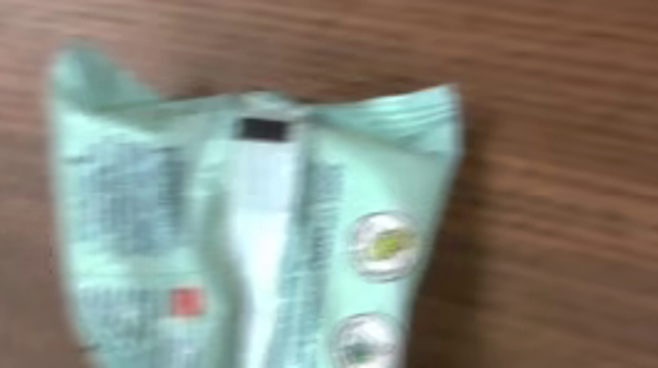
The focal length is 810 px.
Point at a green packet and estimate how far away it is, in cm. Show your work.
Location: (251, 203)
Edges: (74, 329), (402, 353)
Span in pixels = sqrt((402 - 74)**2 + (353 - 329)**2) = 329 px
Real span ~ 6.3 cm
Depth = focal length * real span / span in pixels = 810 * 6.3 / 329 = 15.5 cm
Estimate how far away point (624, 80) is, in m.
0.15
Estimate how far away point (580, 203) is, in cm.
15.8
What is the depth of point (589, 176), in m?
0.16
